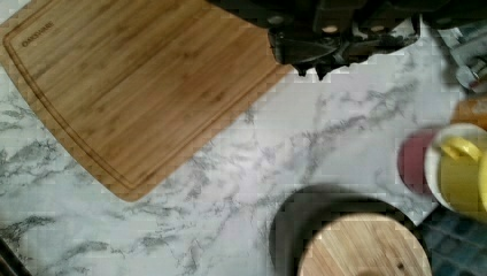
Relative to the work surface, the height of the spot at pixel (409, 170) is 30 mm.
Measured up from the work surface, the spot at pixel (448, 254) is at 87 mm.
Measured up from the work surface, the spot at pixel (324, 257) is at 161 mm.
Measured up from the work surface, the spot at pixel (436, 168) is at 82 mm.
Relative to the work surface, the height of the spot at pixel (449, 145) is 119 mm.
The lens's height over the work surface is 509 mm.
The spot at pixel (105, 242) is 0 mm above the work surface.
